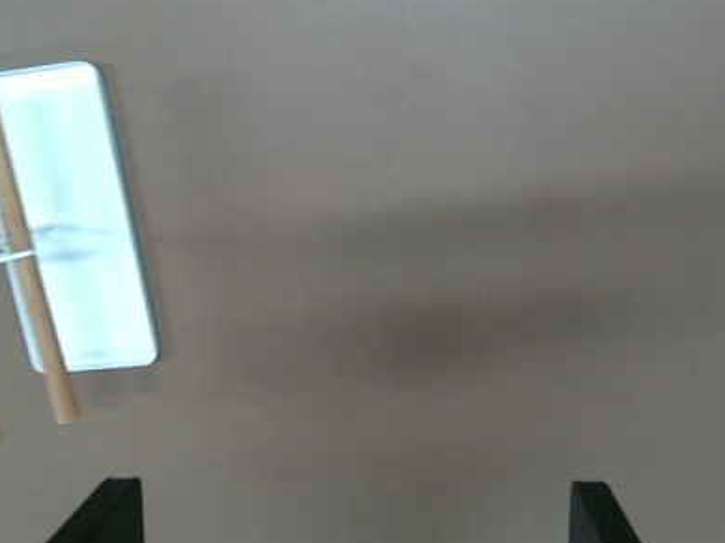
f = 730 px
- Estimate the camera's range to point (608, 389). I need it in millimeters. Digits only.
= 548
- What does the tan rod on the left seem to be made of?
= Wood, by the look of it
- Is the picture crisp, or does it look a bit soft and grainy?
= A bit soft and grainy
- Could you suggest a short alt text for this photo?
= Wooden rod across a pale rounded rectangular object
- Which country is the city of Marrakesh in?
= Morocco
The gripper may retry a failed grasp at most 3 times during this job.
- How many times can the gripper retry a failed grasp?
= It can retry a failed grasp up to 3 times.
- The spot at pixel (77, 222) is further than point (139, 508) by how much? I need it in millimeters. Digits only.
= 414
